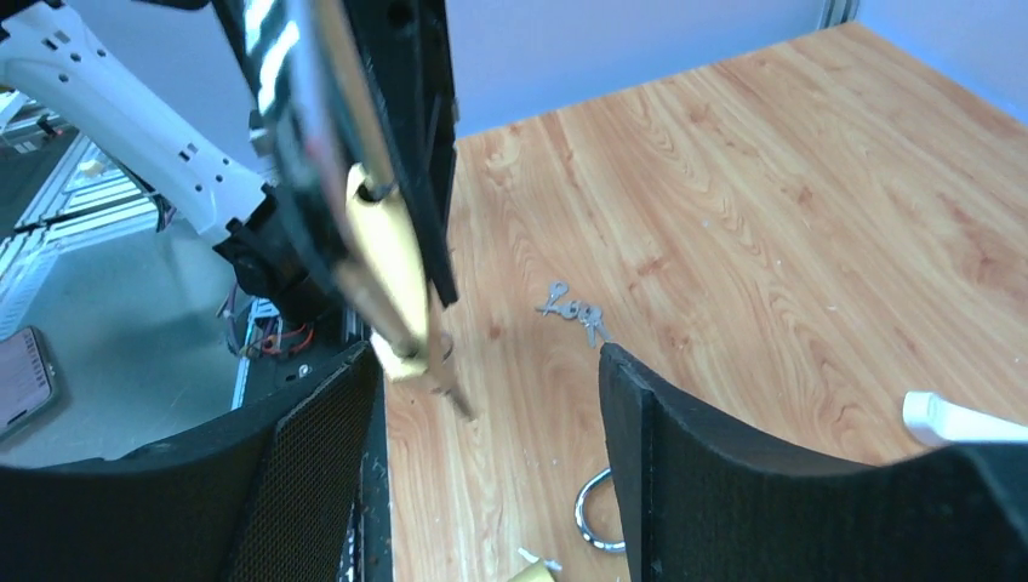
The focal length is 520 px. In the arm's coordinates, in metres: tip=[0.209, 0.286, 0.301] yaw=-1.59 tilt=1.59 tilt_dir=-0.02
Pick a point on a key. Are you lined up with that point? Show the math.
Key: pixel (558, 287)
Where the gripper would land if it went straight down: below the image
Gap right in the image ≈ 0.011 m
Gap up in the image ≈ 0.266 m
Image right, in the arm's axes = (cos(yaw), sin(yaw)) = (cos(-1.59), sin(-1.59)) = (-0.019, -1.000)
Image up, in the arm's axes = (-sin(yaw), cos(yaw)) = (1.000, -0.019)
Move = gap right × image right + gap up × image up = 0.011 × (-0.019, -1.000) + 0.266 × (1.000, -0.019) = (0.266, -0.016) m
Target = tip + move = (0.209, 0.286) + (0.266, -0.016) = (0.475, 0.270) m
Distance to move = √(0.266² + (-0.016)²) = 0.266 m
Lined up (within 0.02 m)? 0.266 ≥ 0.02, so no
